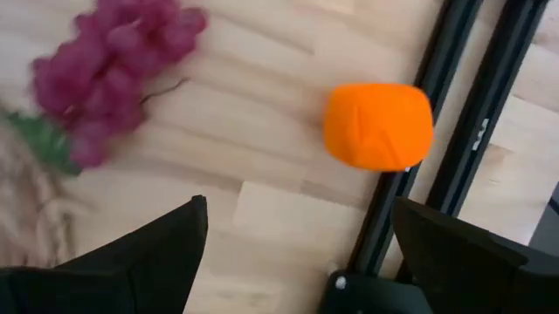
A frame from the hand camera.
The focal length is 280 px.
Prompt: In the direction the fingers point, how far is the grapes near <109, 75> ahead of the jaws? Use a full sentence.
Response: Depth-wise, along the approach, the grapes near <109, 75> lies in front of the fingers by 6.9 centimeters.

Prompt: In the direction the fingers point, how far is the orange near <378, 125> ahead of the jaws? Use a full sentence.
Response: Depth-wise, along the approach, the orange near <378, 125> lies in front of the fingers by 7.5 centimeters.

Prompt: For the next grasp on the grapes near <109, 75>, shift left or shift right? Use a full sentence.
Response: In this image, the grapes near <109, 75> sits on the gripper's left.

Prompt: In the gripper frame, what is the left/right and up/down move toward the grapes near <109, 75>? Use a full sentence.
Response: In the gripper frame, pointing the fingers straight at the grapes near <109, 75> calls for a shift of 10.5 centimeters to the left and 4.4 centimeters up.

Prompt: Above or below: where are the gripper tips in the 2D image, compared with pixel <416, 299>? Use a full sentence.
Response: The gripper tips appear above pixel <416, 299> in the 2D image.

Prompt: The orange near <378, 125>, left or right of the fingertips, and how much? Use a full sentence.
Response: The side offset from the fingertips to the orange near <378, 125> works out to 5.2 centimeters to the right.

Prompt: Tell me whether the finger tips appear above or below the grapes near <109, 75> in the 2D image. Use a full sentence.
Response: In the 2D image, the finger tips are below the grapes near <109, 75>.

